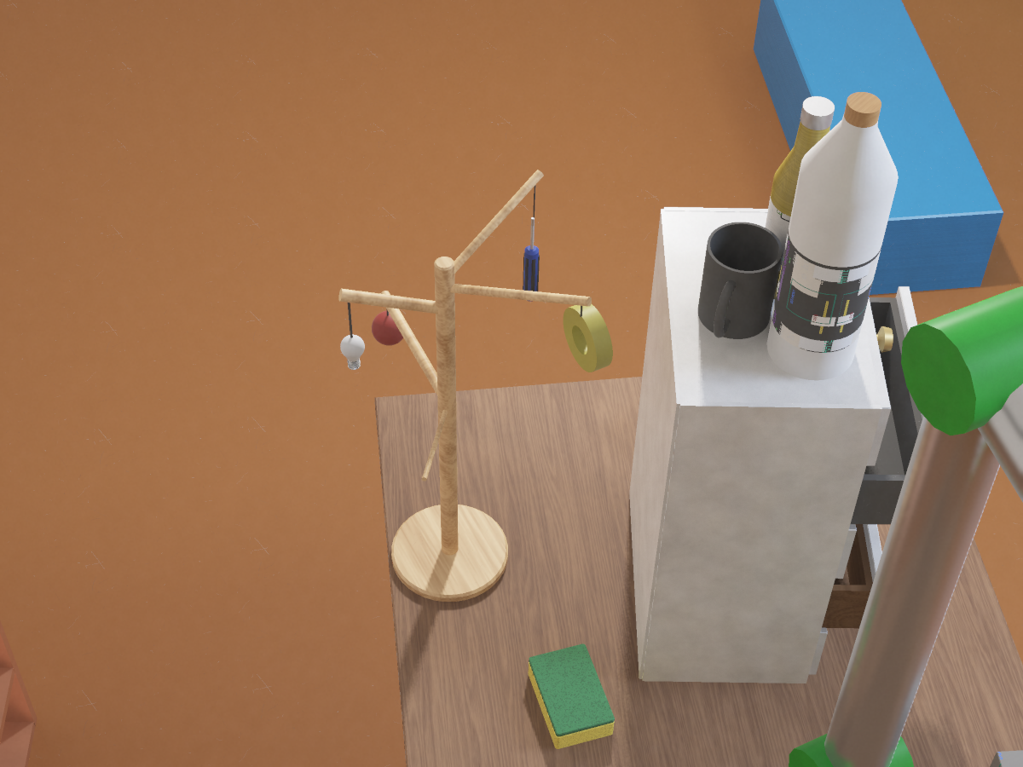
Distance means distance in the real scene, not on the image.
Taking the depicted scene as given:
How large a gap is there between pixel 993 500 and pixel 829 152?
1861 millimetres

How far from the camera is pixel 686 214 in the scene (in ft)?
5.891

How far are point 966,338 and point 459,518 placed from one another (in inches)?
40.38

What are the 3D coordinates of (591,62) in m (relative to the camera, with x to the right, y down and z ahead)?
(0.197, -0.794, 4.064)

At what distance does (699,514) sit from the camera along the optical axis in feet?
5.686

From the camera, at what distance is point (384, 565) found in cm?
302.4

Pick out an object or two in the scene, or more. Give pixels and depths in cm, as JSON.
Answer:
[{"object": "sponge", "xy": [570, 696], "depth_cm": 191.8}, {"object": "screwdriver", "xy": [531, 264], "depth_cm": 183.4}]

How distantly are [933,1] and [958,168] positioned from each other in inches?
38.14

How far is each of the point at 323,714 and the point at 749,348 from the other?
1.416 meters

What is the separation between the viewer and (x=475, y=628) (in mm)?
2022

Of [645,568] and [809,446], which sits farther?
[645,568]

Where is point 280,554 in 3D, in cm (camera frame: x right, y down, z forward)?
(-42.7, 31.6, 303.8)

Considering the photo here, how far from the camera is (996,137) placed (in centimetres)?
389.2

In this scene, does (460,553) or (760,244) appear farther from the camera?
(460,553)

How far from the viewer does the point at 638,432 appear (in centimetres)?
204.9

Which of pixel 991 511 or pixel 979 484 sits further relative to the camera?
pixel 991 511

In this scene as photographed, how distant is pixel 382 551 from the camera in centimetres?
304.5

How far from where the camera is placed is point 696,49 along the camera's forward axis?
4109 mm
